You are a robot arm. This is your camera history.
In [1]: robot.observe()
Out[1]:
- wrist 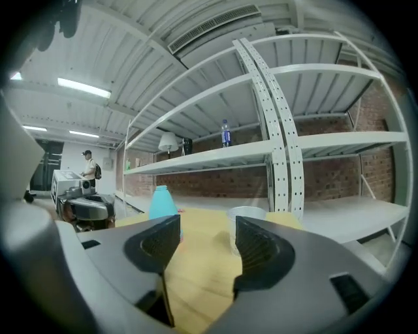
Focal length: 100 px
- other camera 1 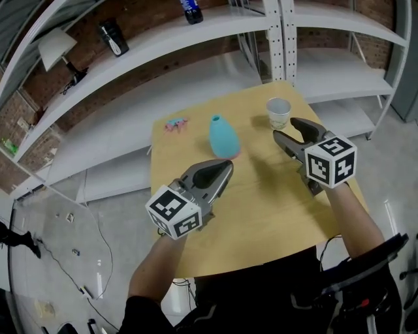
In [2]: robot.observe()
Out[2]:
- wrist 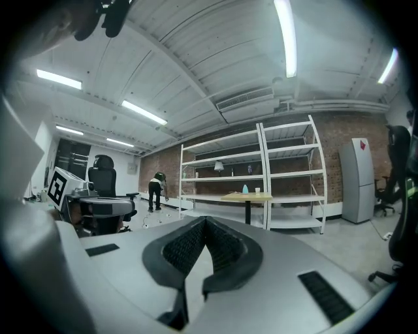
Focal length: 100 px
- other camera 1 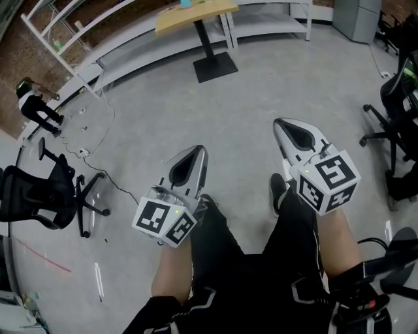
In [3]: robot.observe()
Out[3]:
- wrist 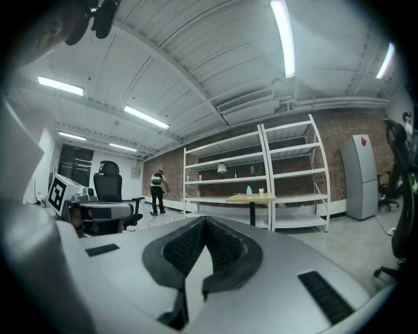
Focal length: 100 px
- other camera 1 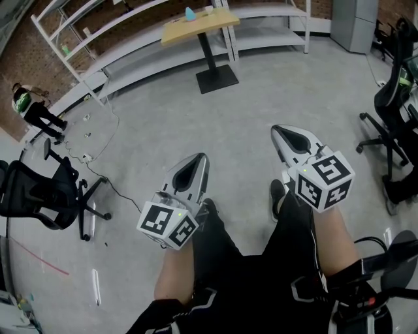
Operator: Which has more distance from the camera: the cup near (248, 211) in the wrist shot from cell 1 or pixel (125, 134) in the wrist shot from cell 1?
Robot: pixel (125, 134) in the wrist shot from cell 1
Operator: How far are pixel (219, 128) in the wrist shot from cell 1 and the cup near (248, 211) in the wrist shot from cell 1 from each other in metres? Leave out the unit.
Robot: 1.027
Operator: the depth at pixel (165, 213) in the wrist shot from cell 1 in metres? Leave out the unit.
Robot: 0.197
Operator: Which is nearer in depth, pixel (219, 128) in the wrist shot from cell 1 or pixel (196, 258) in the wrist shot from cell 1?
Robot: pixel (196, 258) in the wrist shot from cell 1
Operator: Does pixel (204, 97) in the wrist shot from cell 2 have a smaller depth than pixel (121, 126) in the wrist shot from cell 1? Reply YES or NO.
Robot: YES.
